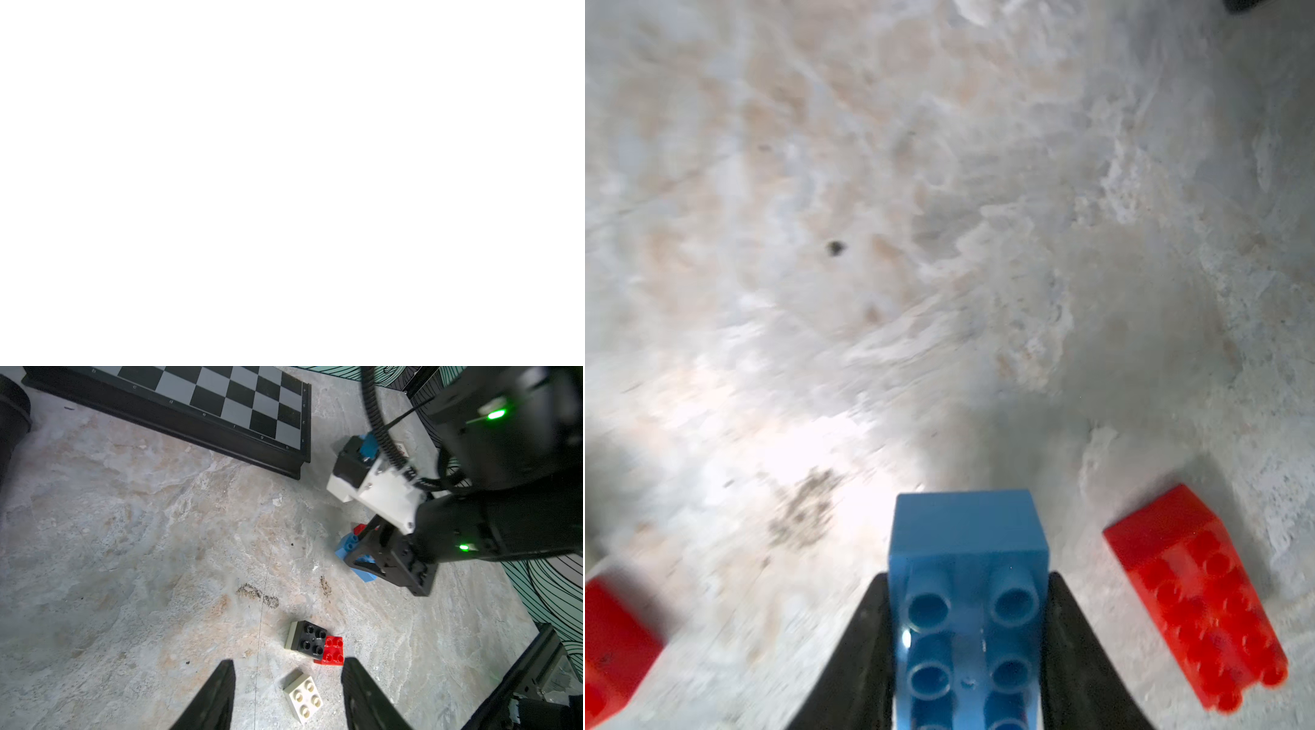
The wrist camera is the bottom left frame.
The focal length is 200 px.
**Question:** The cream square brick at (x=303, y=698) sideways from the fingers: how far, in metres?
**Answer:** Right: 0.017 m.

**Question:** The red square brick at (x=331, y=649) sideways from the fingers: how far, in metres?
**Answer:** Right: 0.055 m.

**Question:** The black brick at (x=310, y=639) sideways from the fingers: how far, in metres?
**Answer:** Right: 0.026 m.

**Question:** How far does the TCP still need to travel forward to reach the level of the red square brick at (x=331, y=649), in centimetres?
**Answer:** 11.2 cm.

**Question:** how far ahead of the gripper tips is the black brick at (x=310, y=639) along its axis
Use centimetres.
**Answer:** 10.1 cm.

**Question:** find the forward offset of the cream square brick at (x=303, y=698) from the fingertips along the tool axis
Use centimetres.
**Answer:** 6.7 cm.

